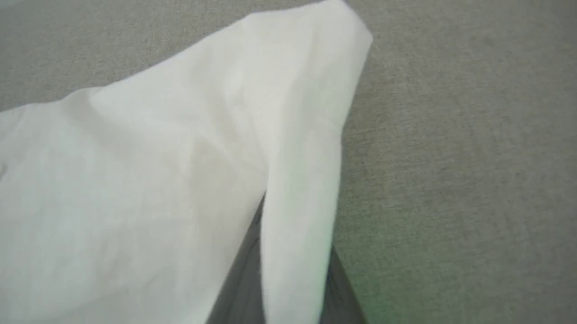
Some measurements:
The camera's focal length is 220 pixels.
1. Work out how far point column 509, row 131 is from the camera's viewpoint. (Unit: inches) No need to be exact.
5 inches
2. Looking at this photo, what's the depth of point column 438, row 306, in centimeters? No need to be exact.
10 centimeters
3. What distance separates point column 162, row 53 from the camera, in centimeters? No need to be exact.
16 centimeters
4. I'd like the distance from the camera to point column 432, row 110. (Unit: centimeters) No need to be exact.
13 centimeters
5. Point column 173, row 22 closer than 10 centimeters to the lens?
no
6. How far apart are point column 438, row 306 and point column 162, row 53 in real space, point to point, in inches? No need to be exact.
9 inches
